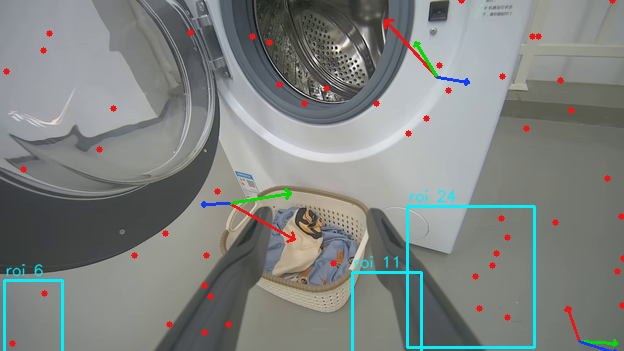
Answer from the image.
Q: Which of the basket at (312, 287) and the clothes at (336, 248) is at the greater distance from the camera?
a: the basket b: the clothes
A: b: the clothes
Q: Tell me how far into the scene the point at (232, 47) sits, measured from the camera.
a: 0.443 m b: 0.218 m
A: a: 0.443 m
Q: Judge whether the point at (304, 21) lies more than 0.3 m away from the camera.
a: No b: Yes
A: b: Yes
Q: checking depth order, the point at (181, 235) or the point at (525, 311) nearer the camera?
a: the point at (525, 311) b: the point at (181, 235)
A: a: the point at (525, 311)
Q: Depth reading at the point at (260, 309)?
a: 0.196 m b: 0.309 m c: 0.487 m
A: c: 0.487 m
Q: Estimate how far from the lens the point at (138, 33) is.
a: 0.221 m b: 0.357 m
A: b: 0.357 m
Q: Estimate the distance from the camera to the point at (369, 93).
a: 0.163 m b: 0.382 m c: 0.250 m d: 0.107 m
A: b: 0.382 m
